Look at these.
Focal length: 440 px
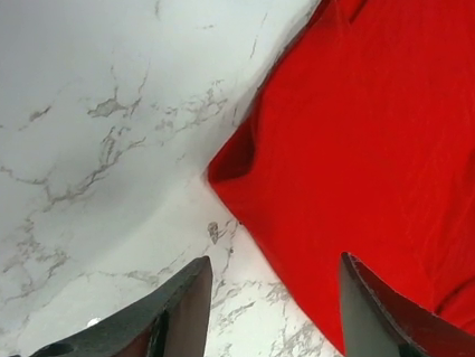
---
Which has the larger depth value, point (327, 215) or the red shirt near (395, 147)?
red shirt near (395, 147)
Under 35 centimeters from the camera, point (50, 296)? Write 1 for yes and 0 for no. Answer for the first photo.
1
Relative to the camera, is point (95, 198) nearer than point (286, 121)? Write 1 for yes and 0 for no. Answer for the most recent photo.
1
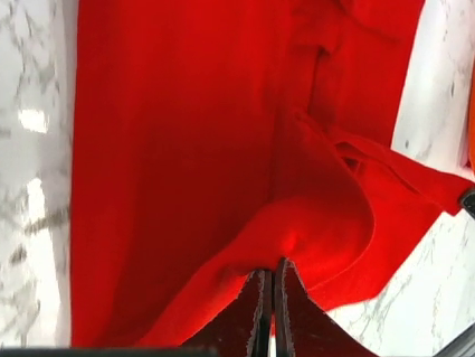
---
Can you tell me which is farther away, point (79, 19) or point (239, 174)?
point (239, 174)
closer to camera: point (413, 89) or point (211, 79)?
point (211, 79)
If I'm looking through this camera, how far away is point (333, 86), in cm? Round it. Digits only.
26
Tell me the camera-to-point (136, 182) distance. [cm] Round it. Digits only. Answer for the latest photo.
21
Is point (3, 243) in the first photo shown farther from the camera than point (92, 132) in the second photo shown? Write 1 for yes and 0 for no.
0
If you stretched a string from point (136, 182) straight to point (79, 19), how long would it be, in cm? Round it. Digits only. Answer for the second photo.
7
